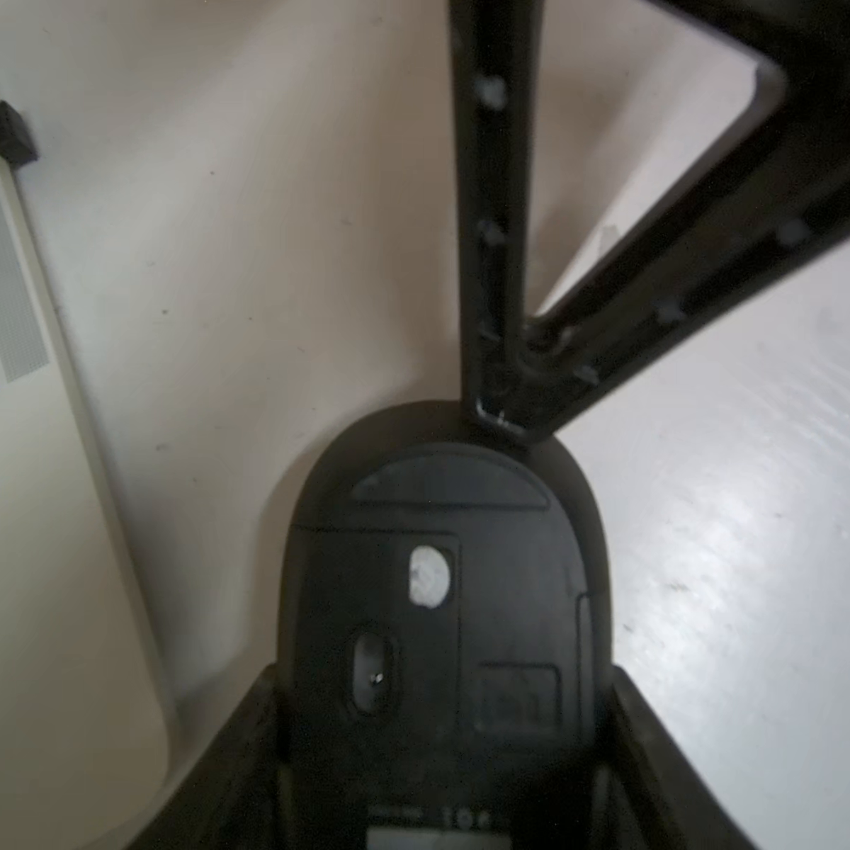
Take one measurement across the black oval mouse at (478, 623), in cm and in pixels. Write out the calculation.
True size: about 6.1 cm
Opposite edges: (279, 625), (609, 623)
Size in pixels = sqrt((609 - 279)^2 + (625 - 623)^2) = 330 px
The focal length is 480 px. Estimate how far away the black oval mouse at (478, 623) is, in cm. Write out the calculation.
Depth = focal length * true size / size in pixels = 480 * 6.1 / 330 = 8.9 cm
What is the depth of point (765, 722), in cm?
10.1
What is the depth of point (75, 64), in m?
0.147
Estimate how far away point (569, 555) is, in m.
0.088
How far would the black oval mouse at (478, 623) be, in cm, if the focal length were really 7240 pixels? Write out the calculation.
Depth = focal length * true size / size in pixels = 7240 * 6.1 / 330 = 133.8 cm
